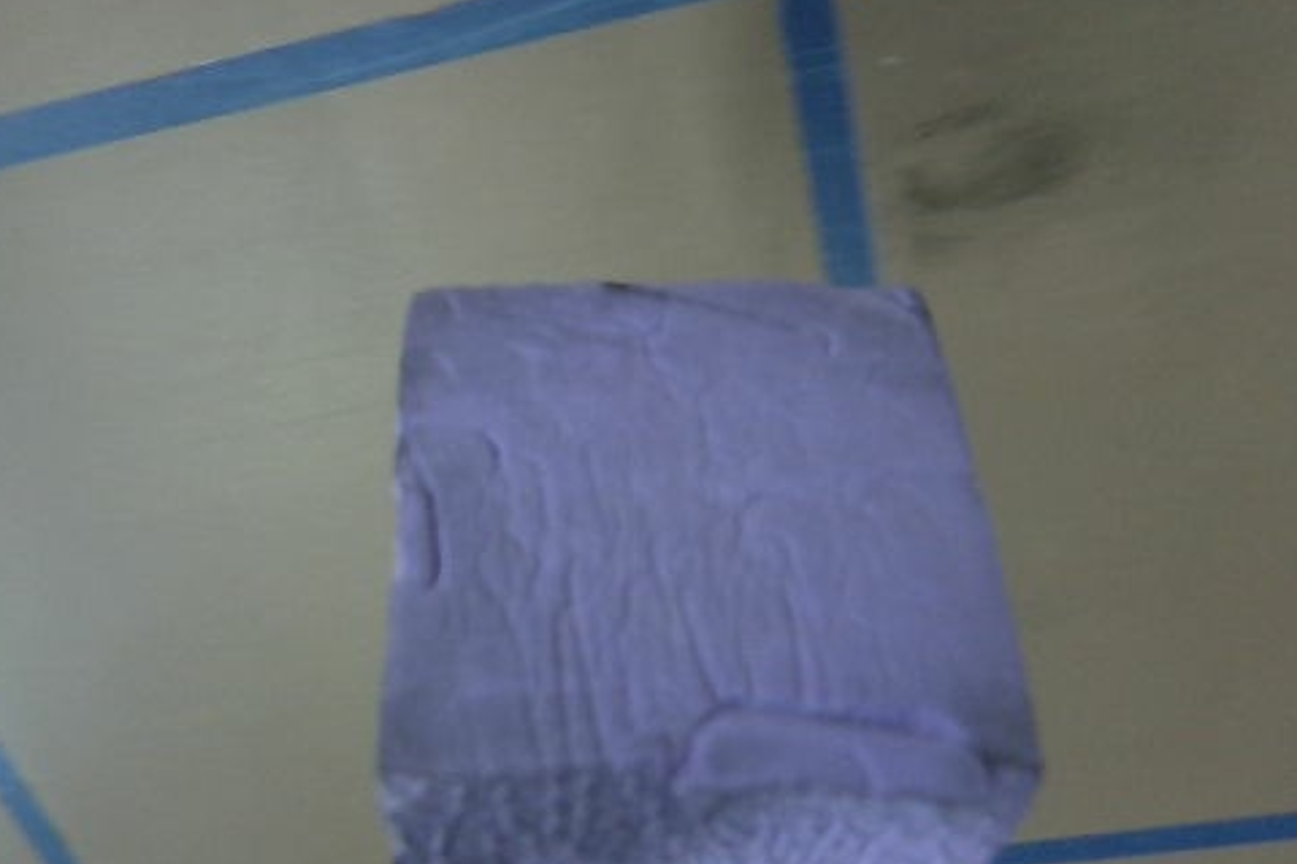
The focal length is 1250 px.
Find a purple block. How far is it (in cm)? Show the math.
Position in the image: (691, 659)
Opposite edges: (385, 660), (1022, 660)
Size in pixels = 1022 - 385 = 637 px
Real size: about 5.9 cm
Distance = focal length * real size / size in pixels = 1250 * 5.9 / 637 = 11.6 cm
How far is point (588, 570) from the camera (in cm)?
12.1
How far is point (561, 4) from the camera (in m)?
0.222
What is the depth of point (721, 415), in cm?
13.4
